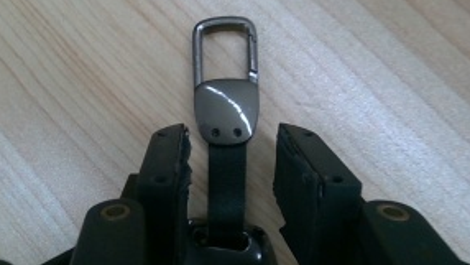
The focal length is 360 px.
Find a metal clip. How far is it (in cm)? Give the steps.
Position in the image: (227, 102)
Endpoints: (195, 81), (257, 79)
Size in the image = sqrt((257 - 195)^2 + (81 - 79)^2) = 62 px
Physical size ≈ 2.0 cm
Depth = focal length * physical size / size in the image = 360 * 2.0 / 62 = 11.6 cm
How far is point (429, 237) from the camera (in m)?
0.06
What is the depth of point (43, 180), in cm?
12.7
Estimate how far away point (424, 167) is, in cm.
11.3
